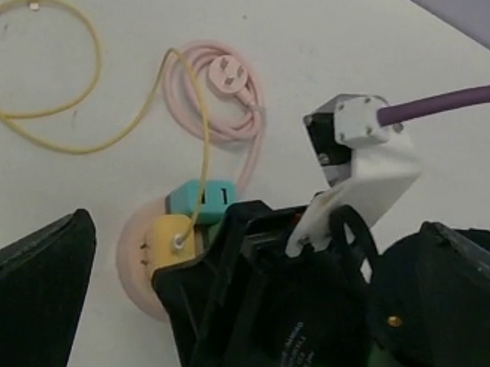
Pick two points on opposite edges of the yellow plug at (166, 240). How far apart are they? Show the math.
Actual size: about 3.6 cm
Endpoints: (145, 248), (193, 232)
Size in pixels = sqrt((193 - 145)^2 + (248 - 232)^2) = 51 px
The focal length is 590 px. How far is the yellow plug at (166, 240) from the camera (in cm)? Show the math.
Distance from the camera = focal length * actual size / size in pixels = 590 * 3.6 / 51 = 41.6 cm
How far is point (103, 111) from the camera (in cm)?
48.7
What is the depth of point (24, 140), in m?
0.446
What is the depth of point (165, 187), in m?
0.496
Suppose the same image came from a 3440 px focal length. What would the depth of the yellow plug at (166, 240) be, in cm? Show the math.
Distance from the camera = focal length * actual size / size in pixels = 3440 * 3.6 / 51 = 242.8 cm
